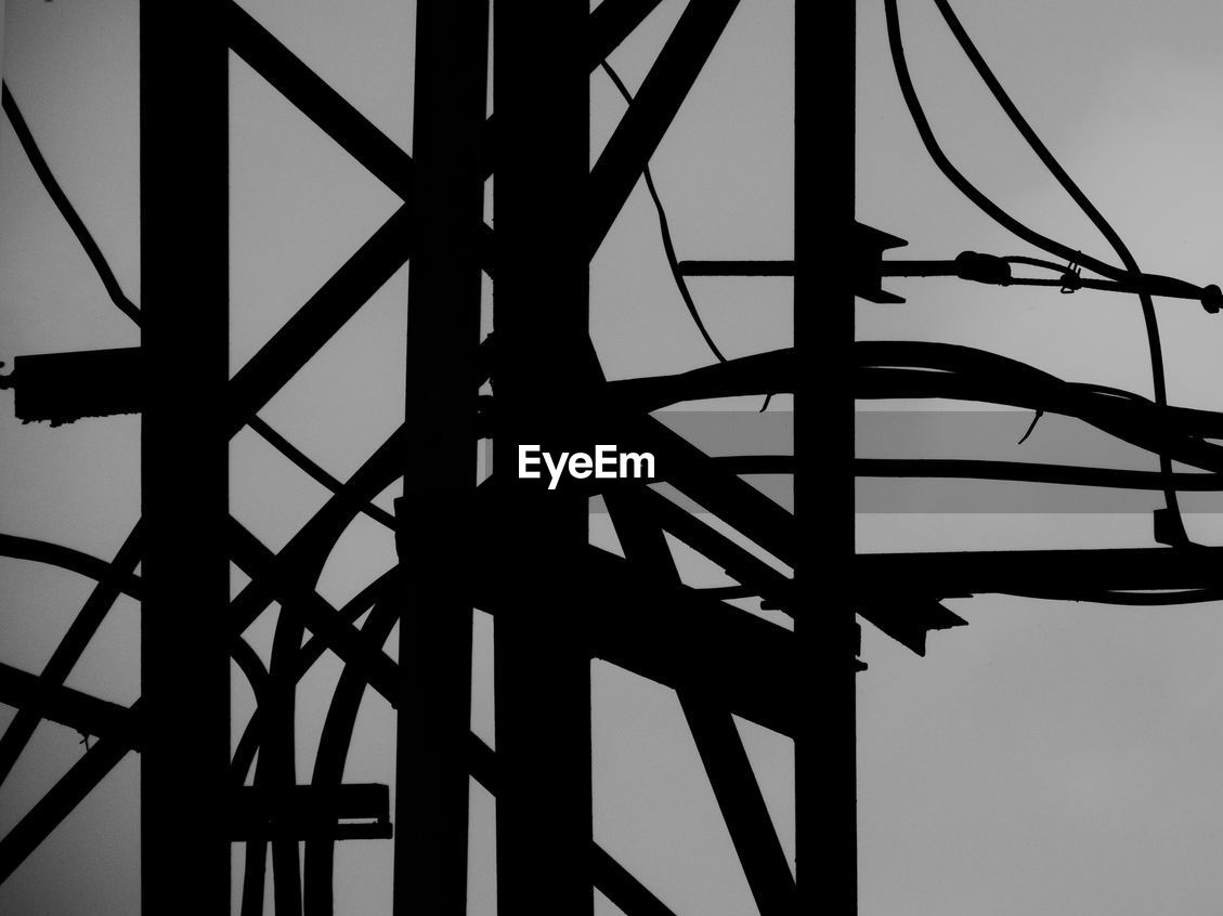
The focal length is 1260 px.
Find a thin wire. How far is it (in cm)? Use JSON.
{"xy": [666, 231], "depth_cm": 194.1}
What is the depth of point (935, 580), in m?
1.304
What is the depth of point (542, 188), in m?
1.279
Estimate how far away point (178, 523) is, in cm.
140.7
